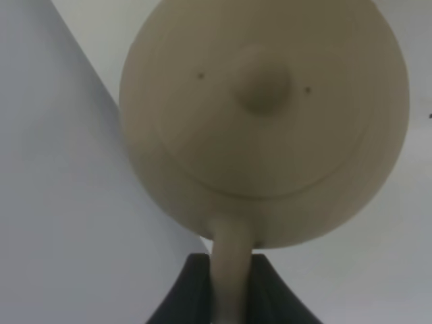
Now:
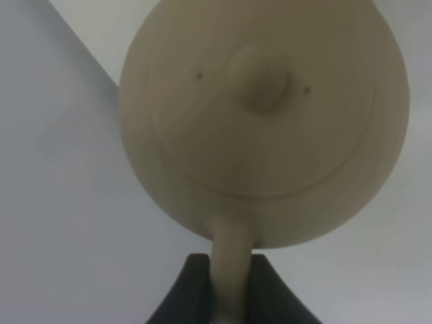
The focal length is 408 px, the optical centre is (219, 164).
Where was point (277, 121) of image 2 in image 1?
[270, 123]
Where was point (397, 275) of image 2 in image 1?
[352, 294]
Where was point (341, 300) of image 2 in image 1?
hidden
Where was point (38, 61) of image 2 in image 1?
[17, 37]
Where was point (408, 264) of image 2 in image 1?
[364, 283]
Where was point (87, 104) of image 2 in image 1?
[63, 88]
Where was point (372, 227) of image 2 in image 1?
[334, 244]
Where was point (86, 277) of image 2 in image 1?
[40, 267]
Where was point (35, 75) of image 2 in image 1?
[13, 52]
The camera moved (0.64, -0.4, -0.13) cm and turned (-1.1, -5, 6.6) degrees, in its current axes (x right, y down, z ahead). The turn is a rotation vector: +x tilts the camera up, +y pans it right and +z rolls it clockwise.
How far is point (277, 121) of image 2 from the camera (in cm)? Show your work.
Same point in image 1: (270, 123)
Lens distortion: small
With the camera's turn undone = (270, 123) rotated by (1.1, 5, -6.6) degrees = (301, 107)
Disparity in x = 301 - 277 = 24 px
Pixels from centre = 301 - 219 = 82 px
Depth = (focal length * move right - pixels from centre * move ahead) / disparity = (408 * 0.64 - 82 * (-0.13)) / 24 = (261.12 - (-10.66)) / 24 = 271.78 / 24 = 11.3 cm
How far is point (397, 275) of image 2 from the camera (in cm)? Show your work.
Same point in image 1: (352, 294)
Lens distortion: small
With the camera's turn undone = (352, 294) rotated by (1.1, 5, -6.6) degrees = (406, 271)
Disparity in x = 406 - 397 = 9 px, too small to triangulate
Estimated depth ~ 30.3 cm
